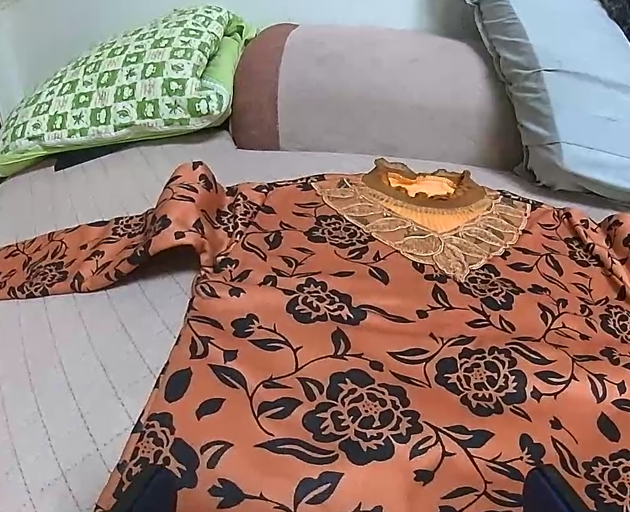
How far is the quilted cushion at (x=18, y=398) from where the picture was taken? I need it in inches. Depth: 10.8 inches.
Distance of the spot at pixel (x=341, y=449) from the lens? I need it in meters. Approximately 0.234 meters.
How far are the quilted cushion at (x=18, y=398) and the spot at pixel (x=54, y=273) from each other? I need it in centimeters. I get 17.4 centimeters.
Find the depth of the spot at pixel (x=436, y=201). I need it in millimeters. That's 519 millimeters.
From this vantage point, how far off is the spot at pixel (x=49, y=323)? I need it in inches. Approximately 13.8 inches.
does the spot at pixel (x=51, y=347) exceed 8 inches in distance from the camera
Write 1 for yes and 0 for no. 1
